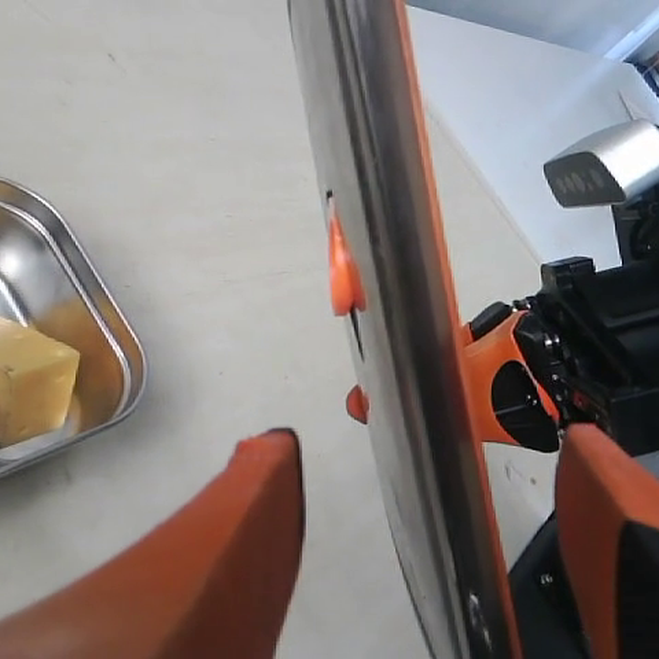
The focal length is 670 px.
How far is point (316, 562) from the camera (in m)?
0.425
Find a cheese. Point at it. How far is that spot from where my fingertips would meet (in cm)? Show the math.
Where the fingertips would meet: at (433, 478), depth ≈ 12.0 cm
Cheese: at (30, 367), depth ≈ 32.2 cm
Ahead = object depth - fingertip depth = 32.2 - 12.0 = 20.2 cm
Right of the fingertips ≈ -18.7 cm
Down from the fingertips ≈ 0.1 cm
Total distance = sqrt(ahead^2 + right^2 + down^2) = sqrt(20.2^2 + (-18.7)^2 + 0.1^2) = 27.5 cm
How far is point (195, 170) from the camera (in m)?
0.563
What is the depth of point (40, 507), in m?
0.340
